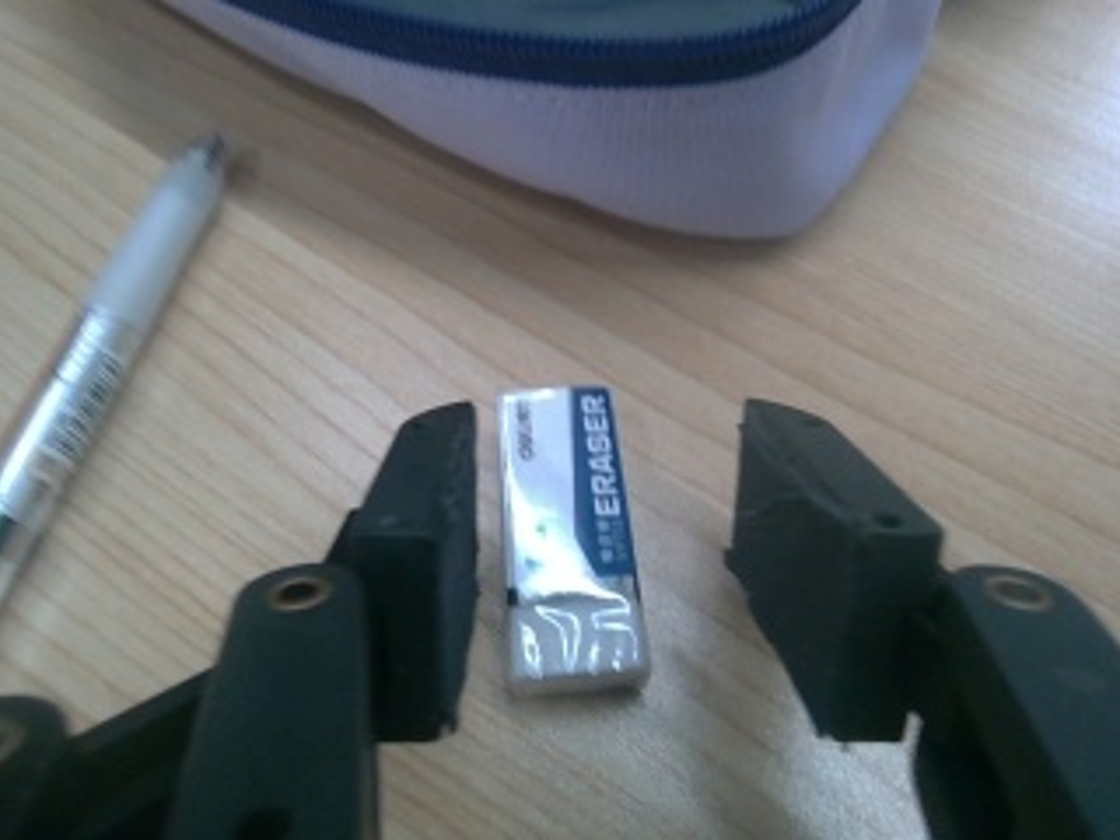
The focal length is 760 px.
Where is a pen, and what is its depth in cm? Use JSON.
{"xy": [29, 474], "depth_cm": 11.3}
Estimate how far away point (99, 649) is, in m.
0.107
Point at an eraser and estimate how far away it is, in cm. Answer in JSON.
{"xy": [575, 533], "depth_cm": 10.3}
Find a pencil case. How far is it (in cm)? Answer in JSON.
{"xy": [593, 120], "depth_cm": 11.7}
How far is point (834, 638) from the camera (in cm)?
7.1
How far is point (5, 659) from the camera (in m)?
0.107
